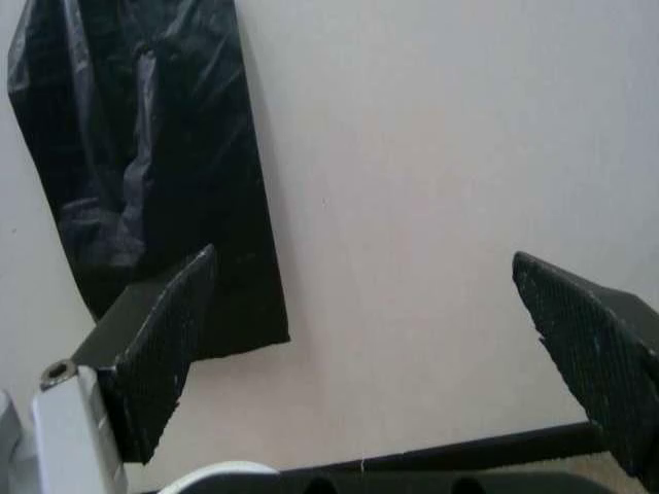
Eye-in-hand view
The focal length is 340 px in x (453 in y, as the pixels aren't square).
Q: Now find how far the point at x=515, y=403 is from the point at x=310, y=45. Report lengths in m.
A: Approximately 0.571 metres.
Q: Compute the norm of the vector from the point at x=48, y=350 to the point at x=564, y=72. Report lengths in m.
A: Somewhere around 0.894 metres.
Q: Check which of the point at x=515, y=403 and the point at x=564, y=72 is farther from the camera.
A: The point at x=515, y=403 is the more distant one.
Q: At what distance from the camera does the point at x=557, y=80 appear (m)?
A: It's about 0.453 metres away.
Q: For the log: distance between the point at x=557, y=80 and the point at x=345, y=273 (m)?
A: About 0.361 metres, straight-line.
Q: Could you figure out which of the point at x=310, y=45 and the point at x=331, y=311 is farther away?
A: I'd go with the point at x=331, y=311.
